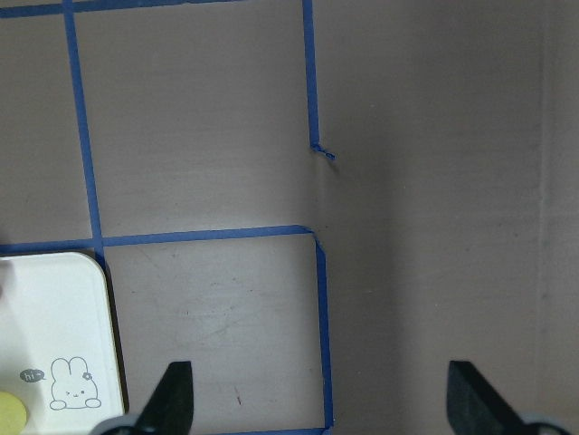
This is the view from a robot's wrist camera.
the camera and point (66, 169) less than 56cm apart?
yes
the camera and point (563, 60) less than 30cm apart?
no
the camera and point (268, 364) less than 64cm apart?
yes
the camera and point (252, 89) less than 82cm apart?
yes
